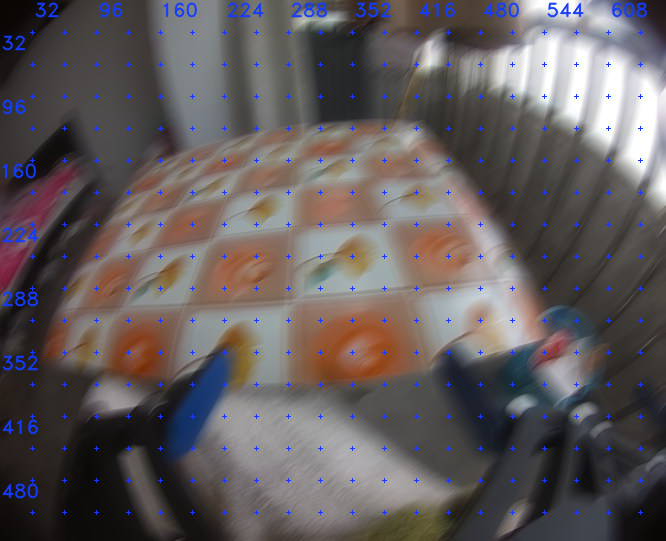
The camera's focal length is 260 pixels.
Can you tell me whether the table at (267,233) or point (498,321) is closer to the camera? point (498,321)
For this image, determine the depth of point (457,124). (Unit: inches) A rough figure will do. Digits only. 46
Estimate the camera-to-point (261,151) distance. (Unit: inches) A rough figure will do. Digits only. 17
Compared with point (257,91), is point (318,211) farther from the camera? No
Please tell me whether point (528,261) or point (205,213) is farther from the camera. point (528,261)
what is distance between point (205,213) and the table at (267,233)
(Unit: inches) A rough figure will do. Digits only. 5
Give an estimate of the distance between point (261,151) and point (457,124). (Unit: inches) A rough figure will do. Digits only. 51
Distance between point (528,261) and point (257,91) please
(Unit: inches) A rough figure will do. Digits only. 47
